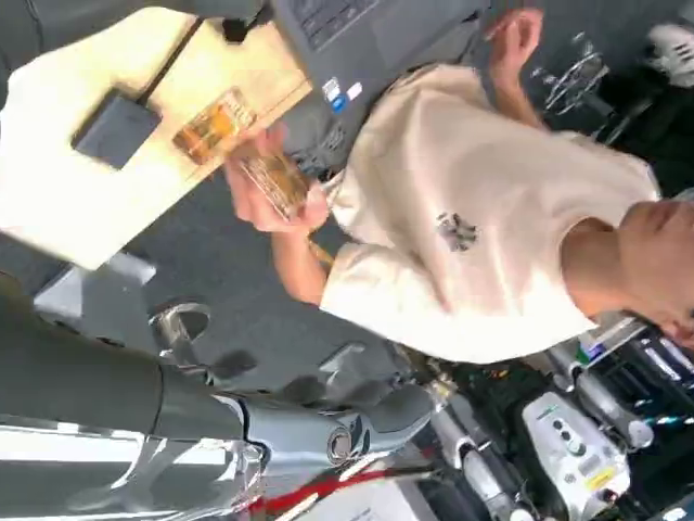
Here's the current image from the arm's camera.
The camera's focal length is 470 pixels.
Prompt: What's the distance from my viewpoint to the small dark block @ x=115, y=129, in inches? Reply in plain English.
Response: The estimated depth of the small dark block @ x=115, y=129 from the camera is 15.8 in.

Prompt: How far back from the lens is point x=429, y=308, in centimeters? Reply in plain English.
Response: Seen from the camera, point x=429, y=308 lies at a depth of 69.0 cm.

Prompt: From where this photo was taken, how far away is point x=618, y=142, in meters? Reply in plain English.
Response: From where the picture was taken, point x=618, y=142 is about 2.093 m away.

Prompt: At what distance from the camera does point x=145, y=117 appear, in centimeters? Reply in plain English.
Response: From where the picture was taken, point x=145, y=117 is about 41.0 cm away.

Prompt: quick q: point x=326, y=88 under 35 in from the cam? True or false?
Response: true

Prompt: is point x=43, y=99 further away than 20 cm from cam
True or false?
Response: true

